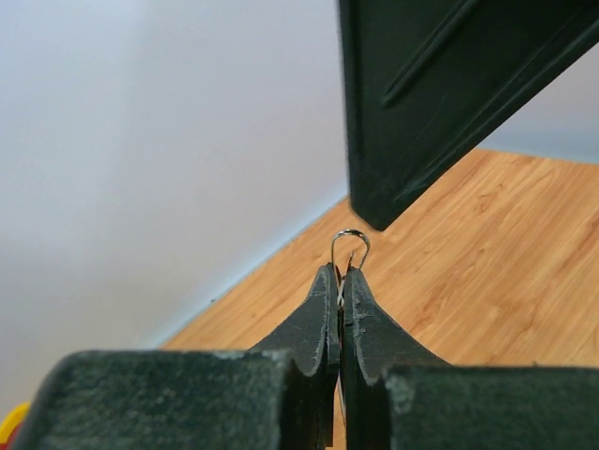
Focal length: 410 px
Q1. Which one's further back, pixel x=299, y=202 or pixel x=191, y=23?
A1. pixel x=299, y=202

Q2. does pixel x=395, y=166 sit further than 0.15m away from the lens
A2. No

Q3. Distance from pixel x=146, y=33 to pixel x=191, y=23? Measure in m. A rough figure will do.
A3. 0.07

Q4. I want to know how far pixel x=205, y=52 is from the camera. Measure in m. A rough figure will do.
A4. 0.65

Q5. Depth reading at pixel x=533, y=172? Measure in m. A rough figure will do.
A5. 0.67

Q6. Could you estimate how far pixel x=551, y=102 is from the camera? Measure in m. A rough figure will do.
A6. 0.69

